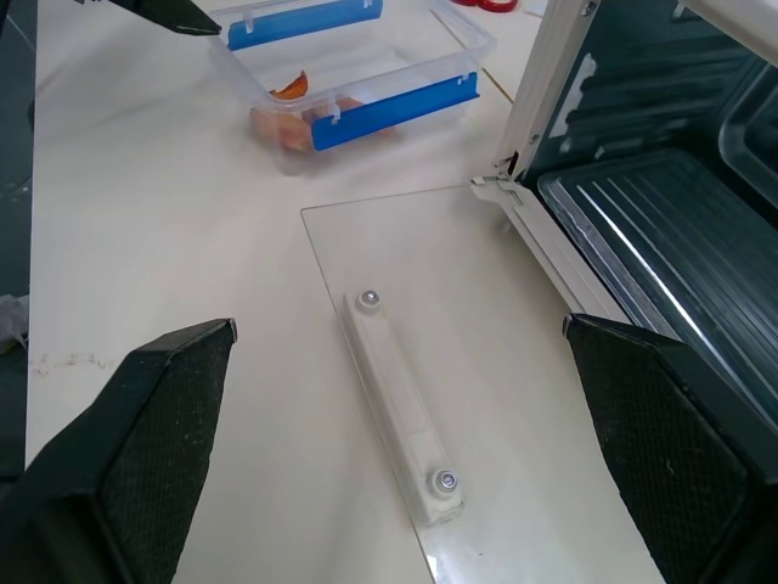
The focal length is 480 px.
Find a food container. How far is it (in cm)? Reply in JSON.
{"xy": [355, 54], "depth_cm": 44.0}
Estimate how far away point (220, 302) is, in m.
0.279
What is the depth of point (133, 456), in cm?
6.0
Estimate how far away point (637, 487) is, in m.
0.077
